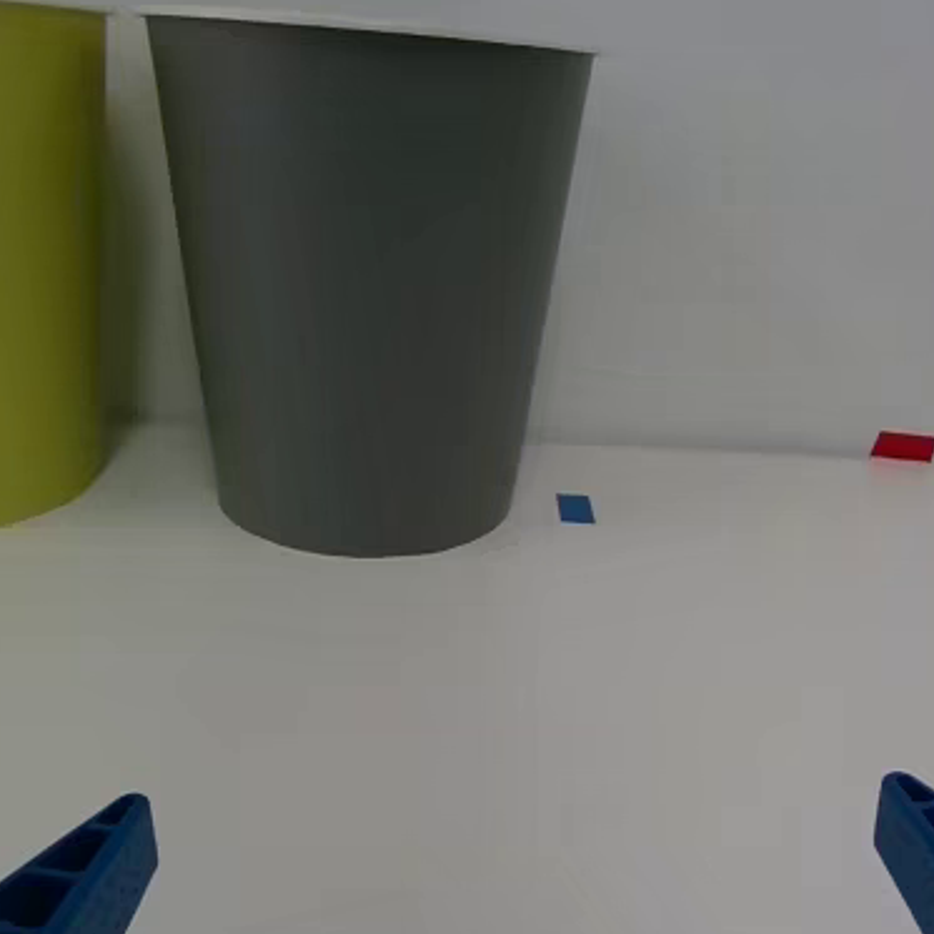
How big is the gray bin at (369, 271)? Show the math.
Physical span: about 22.6 cm
Edge pixels: (323, 552), (370, 34)
Apparent span = sqrt((370 - 323)^2 + (552 - 34)^2) = 520 px
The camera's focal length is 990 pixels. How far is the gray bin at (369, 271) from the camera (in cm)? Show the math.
Distance from the camera = focal length * physical span / apparent span = 990 * 22.6 / 520 = 43.0 cm
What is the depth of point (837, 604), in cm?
47.1
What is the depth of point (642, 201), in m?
0.582
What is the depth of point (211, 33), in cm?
36.3
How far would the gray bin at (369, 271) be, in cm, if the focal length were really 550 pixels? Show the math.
Distance from the camera = focal length * physical span / apparent span = 550 * 22.6 / 520 = 23.9 cm
